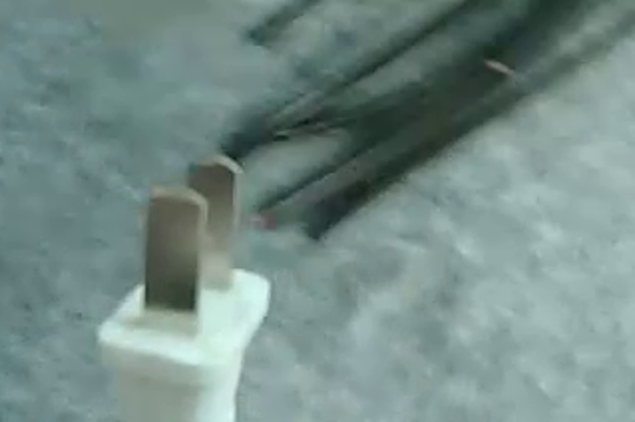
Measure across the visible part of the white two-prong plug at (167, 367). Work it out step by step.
Physical size ~ 1.5 cm
Edge pixels: (103, 353), (236, 384)
Apparent size = sqrt((236 - 103)**2 + (384 - 353)**2) = 137 px
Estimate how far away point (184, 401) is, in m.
0.092
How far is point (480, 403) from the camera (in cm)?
18.6
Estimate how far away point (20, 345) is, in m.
0.173
